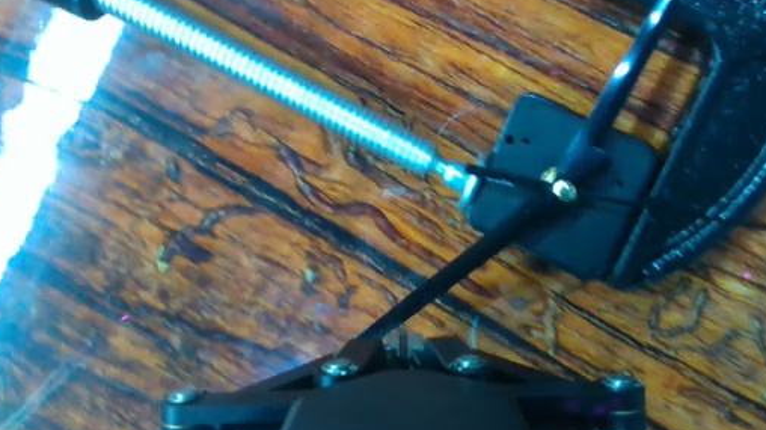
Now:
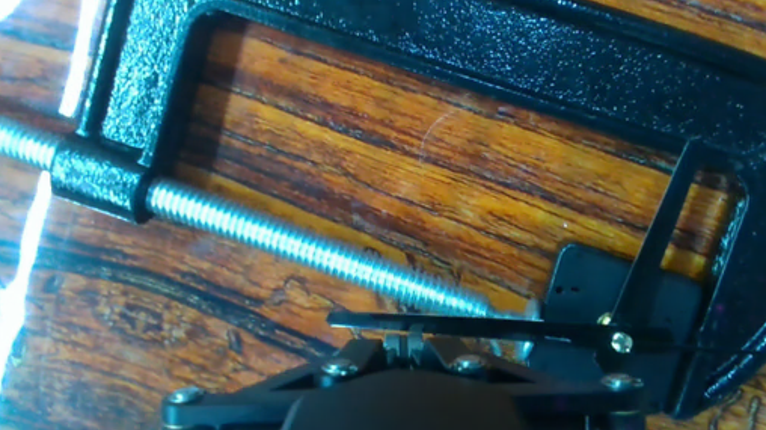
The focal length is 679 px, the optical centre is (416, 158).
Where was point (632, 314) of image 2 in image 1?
[580, 170]
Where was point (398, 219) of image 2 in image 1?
[356, 60]
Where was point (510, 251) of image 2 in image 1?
[467, 106]
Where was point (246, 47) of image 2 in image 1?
out of view
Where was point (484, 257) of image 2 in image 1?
[440, 110]
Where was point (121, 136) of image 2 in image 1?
out of view
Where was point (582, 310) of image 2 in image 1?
[530, 163]
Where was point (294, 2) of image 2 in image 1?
out of view
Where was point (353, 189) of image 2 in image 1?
[313, 22]
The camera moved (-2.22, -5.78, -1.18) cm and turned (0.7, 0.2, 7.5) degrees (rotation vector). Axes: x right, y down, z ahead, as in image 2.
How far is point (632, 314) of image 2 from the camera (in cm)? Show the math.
Match in image 1: (580, 170)
Lens distortion: small
Without the rotation = (580, 170) rotated by (-0.7, -0.2, -7.5) degrees = (578, 157)
Shift in y = 157 - 314 = -157 px
Pixels from centre = 157 - 158 = -1 px
Depth = (focal length × move down - pixels from centre × move ahead) / shift = (679 × (-5.78) - (-1) × (-1.18)) / (-157) = (-3924.62 - 1.18) / (-157) = -3925.8 / (-157) = 25.0 cm
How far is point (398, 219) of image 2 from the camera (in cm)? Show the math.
Match in image 1: (356, 60)
Lens distortion: small
Without the rotation = (356, 60) rotated by (-0.7, -0.2, -7.5) degrees = (342, 77)
Shift in y = 77 - 219 = -142 px
Pixels from centre = 77 - 158 = -81 px
Depth = (focal length × move down - pixels from centre × move ahead) / shift = (679 × (-5.78) - (-81) × (-1.18)) / (-142) = (-3924.62 - 95.58) / (-142) = -4020.2 / (-142) = 28.3 cm
